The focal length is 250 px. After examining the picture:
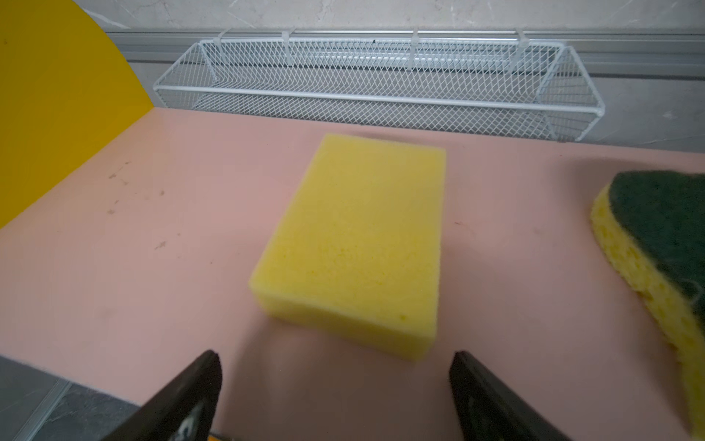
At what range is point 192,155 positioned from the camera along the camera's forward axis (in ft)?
0.61

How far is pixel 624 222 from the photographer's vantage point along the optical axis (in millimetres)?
114

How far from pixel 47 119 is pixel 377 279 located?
0.775 ft

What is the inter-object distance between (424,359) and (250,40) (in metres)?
0.35

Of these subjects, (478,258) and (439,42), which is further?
(439,42)

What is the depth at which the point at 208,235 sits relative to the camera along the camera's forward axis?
0.467 ft

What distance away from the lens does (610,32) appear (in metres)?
0.24

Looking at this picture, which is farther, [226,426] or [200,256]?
[200,256]

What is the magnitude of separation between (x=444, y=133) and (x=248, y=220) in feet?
0.50

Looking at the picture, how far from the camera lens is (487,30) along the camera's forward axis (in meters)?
0.26

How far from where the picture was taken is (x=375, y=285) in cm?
8.8

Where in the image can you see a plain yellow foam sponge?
[355, 245]

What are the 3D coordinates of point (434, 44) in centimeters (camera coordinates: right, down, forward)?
(10.1, -17.4, 26.0)

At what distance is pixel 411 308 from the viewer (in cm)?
8.3

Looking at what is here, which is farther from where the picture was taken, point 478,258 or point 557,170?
point 557,170

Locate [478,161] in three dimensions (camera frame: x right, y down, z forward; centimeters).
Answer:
(9.5, -3.8, 16.8)

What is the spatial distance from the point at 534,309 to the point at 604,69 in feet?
0.97

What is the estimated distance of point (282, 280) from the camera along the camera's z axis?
3.63 inches
